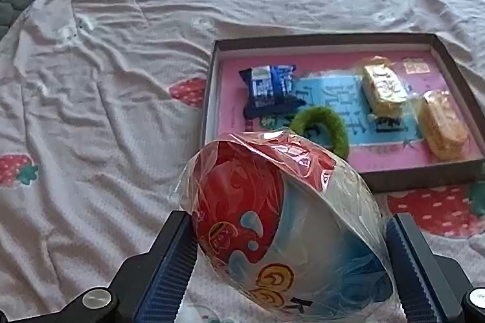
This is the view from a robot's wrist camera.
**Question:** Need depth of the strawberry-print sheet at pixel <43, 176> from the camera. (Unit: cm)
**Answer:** 37.2 cm

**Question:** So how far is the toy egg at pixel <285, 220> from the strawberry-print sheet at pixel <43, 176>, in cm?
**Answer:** 38.9 cm

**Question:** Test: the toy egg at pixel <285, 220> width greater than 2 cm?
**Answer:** yes

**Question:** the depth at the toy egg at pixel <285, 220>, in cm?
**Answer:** 9.8 cm

